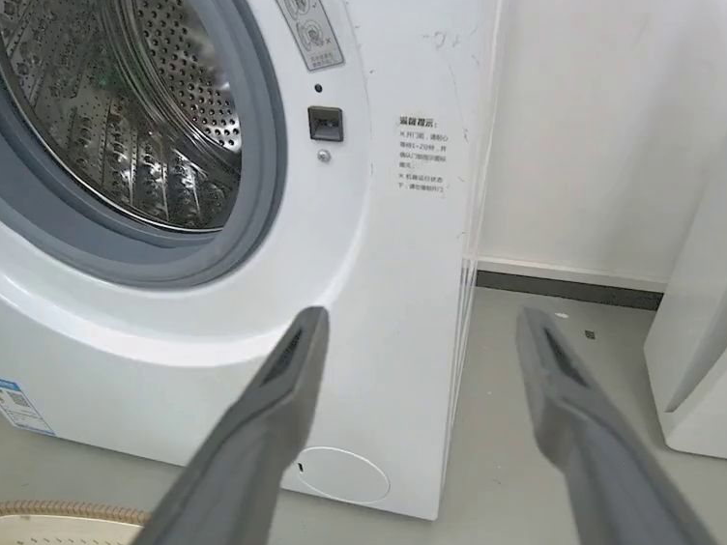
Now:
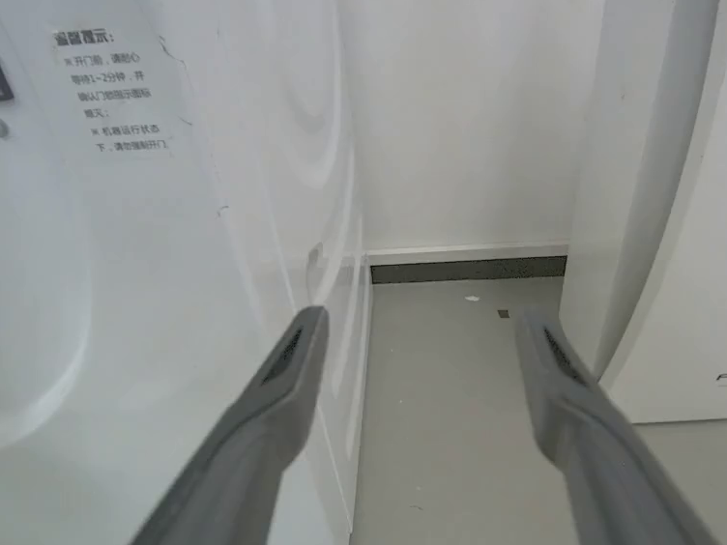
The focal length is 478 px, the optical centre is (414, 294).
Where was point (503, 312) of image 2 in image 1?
[589, 333]
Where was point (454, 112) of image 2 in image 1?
[582, 149]
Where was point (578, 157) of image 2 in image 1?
[689, 206]
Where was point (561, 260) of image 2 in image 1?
[656, 296]
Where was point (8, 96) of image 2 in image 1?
[340, 139]
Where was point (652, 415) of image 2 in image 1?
[715, 449]
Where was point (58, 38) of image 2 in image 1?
[402, 119]
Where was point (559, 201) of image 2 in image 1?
[662, 242]
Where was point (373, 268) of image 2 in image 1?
[479, 272]
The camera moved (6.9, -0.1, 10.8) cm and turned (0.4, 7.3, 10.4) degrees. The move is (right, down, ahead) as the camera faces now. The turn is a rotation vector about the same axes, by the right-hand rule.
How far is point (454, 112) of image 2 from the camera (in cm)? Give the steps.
Match in image 1: (582, 149)
Lens distortion: small
Without the rotation = (582, 149) rotated by (-0.4, -7.3, -10.4) degrees = (489, 136)
Disparity in x = 489 − 454 = 35 px
Pixels from centre = 489 − 414 = 75 px
Depth = (focal length × move right − pixels from centre × move ahead) / disparity = (478 × 6.9 − 75 × 10.8) / 35 = (3298.2 − 810) / 35 = 2488.2 / 35 = 71.1 cm
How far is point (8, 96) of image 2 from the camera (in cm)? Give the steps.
Match in image 1: (340, 139)
Lens distortion: too large to triangulate
Depth ≈ 20.0 cm
